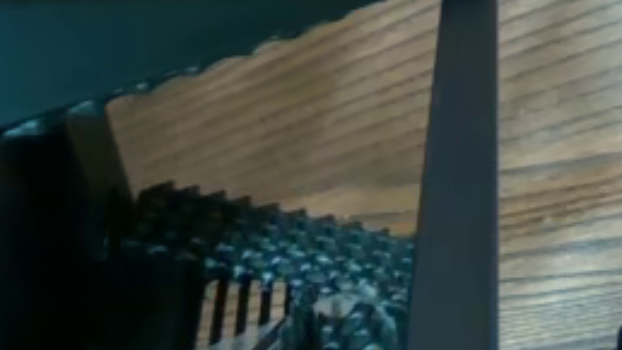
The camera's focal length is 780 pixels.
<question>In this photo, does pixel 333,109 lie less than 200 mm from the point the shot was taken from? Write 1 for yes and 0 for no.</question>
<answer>0</answer>
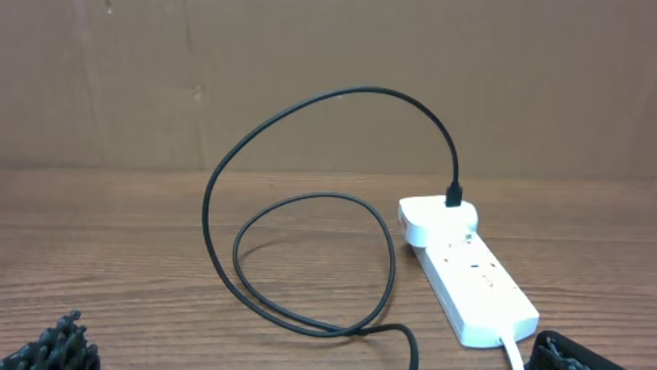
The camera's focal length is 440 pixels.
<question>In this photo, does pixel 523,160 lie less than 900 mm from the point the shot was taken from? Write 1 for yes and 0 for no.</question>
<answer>1</answer>
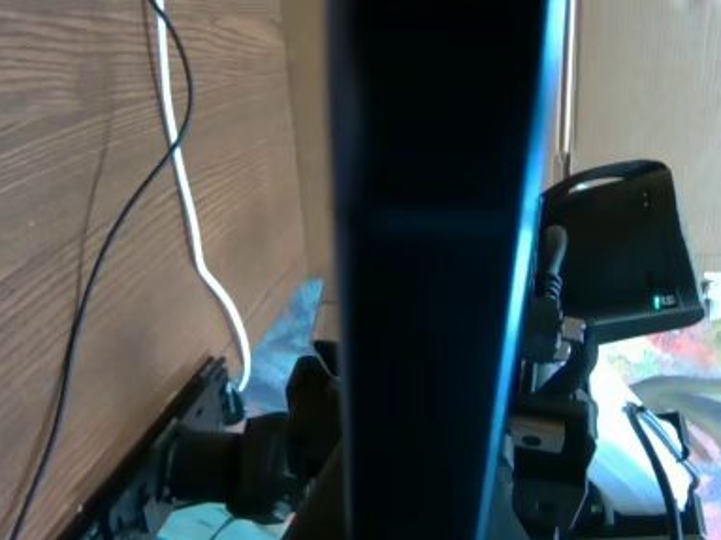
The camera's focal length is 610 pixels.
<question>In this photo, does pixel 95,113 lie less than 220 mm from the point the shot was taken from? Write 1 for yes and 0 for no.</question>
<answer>0</answer>
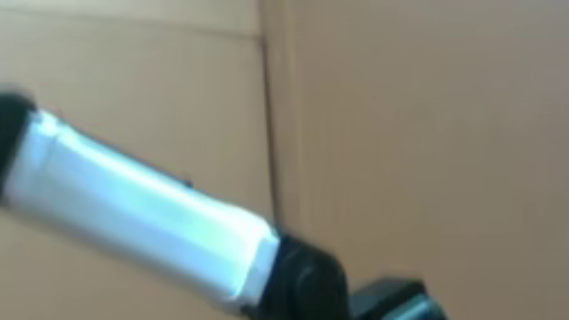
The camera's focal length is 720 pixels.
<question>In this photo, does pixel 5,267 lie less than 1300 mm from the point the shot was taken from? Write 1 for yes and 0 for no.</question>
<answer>1</answer>
